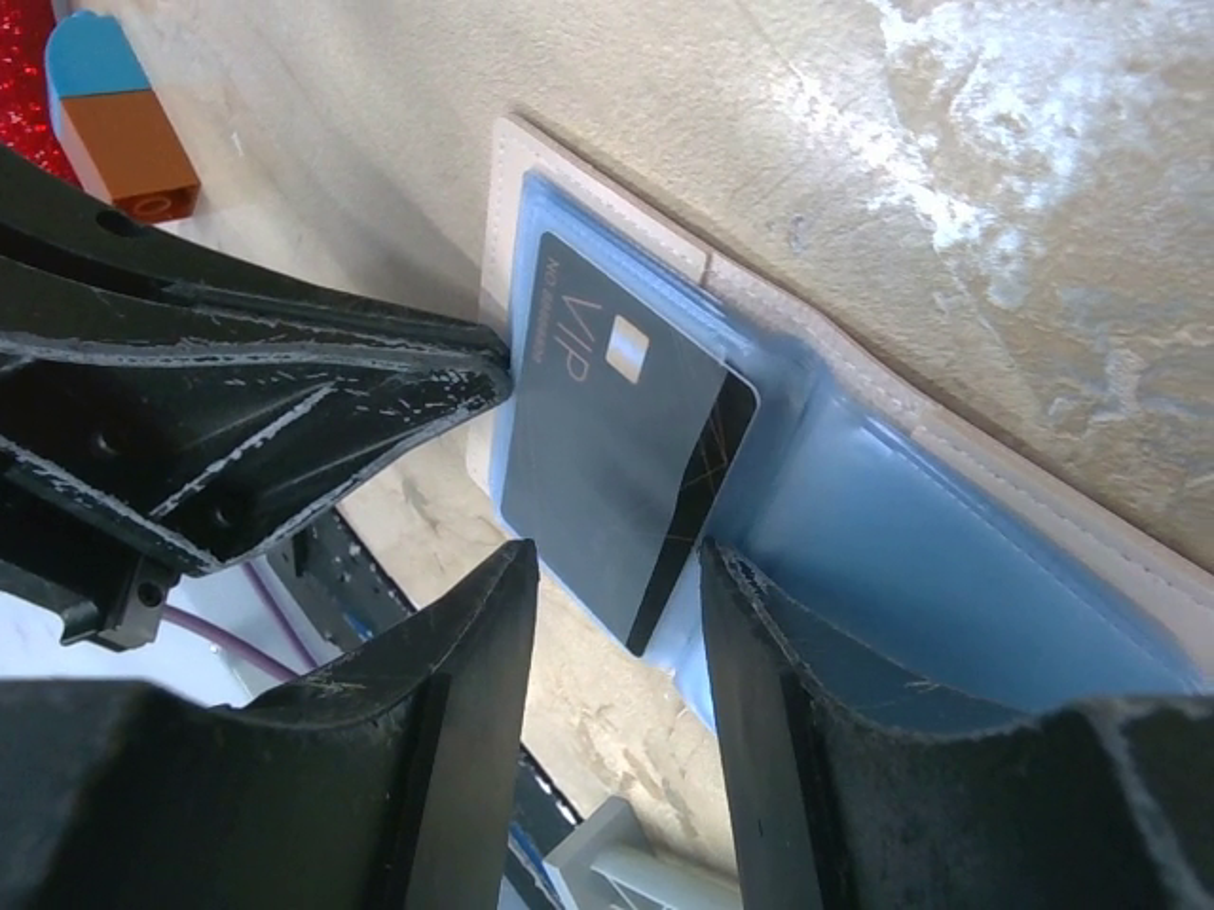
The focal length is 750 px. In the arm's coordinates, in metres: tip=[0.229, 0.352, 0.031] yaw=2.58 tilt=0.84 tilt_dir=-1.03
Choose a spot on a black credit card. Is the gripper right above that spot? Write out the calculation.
Black credit card: pixel (630, 418)
Where the gripper would land: (651, 533)
Offset right in the picture ≈ -0.007 m
Offset up in the picture ≈ 0.025 m
Picture right, in the arm's axes = (cos(yaw), sin(yaw)) = (cos(2.58), sin(2.58)) = (-0.846, 0.533)
Picture up, in the arm's axes = (-sin(yaw), cos(yaw)) = (-0.533, -0.846)
Move = offset right · picture right + offset up · picture up = -0.007 · (-0.846, 0.533) + 0.025 · (-0.533, -0.846) = (-0.007, -0.025) m
New position = tip + move = (0.229, 0.352) + (-0.007, -0.025) = (0.222, 0.327) m
Distance to move = √((-0.007)² + (-0.025)²) = 0.026 m
Lined up (within 0.02 m)? 0.026 ≥ 0.02, so no
